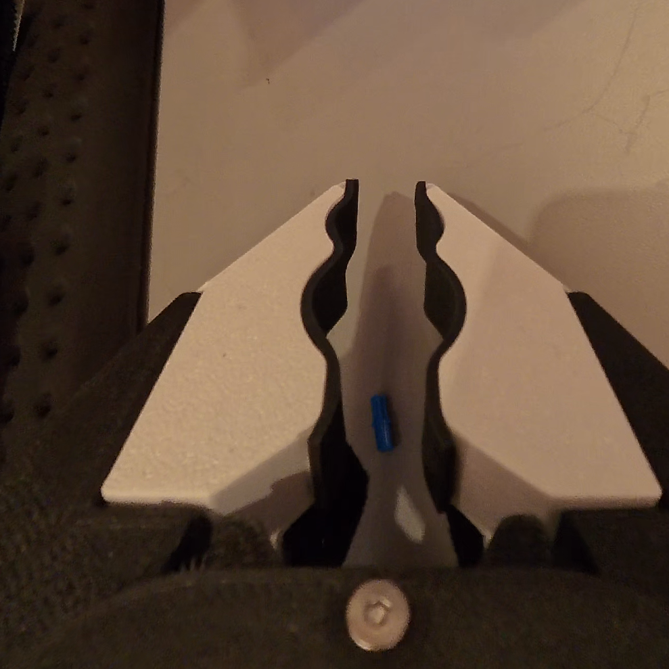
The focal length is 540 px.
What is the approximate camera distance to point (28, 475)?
0.073m

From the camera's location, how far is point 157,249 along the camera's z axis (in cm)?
23.7

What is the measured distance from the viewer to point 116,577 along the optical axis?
63 mm

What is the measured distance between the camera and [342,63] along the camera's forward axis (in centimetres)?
19.5

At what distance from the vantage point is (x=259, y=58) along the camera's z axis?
0.722 ft

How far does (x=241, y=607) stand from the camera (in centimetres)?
5.6

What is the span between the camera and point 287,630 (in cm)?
5.5

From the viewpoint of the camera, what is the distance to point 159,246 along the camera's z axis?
0.236 metres
